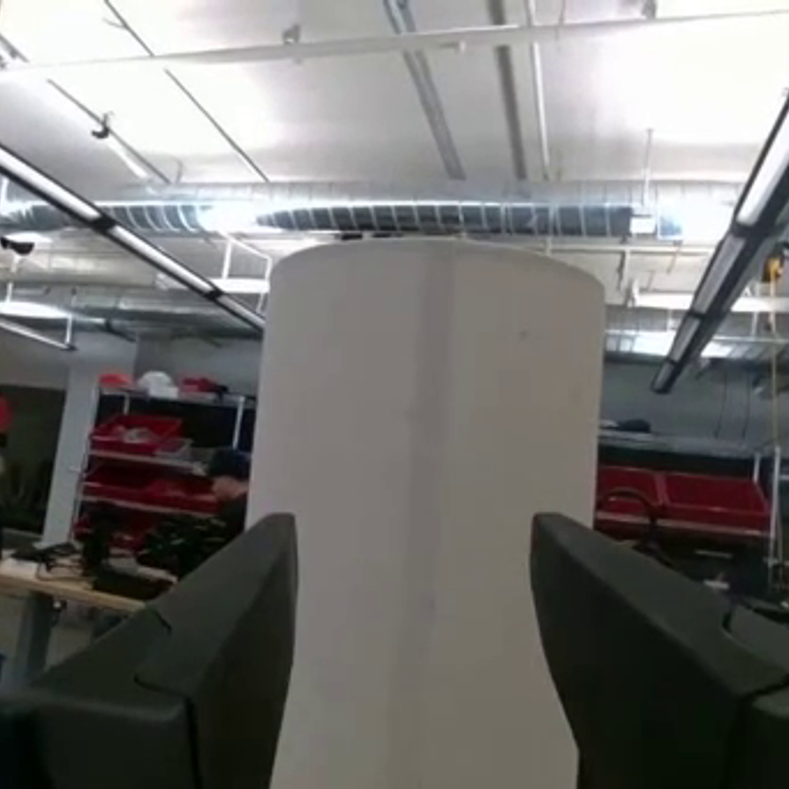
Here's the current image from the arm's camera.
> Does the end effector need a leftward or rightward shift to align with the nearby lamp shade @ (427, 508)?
Right
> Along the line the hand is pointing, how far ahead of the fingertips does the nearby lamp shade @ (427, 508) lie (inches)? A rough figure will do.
Approximately 6 inches
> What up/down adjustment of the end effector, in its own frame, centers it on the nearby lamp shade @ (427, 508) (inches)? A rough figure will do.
Down by 3 inches
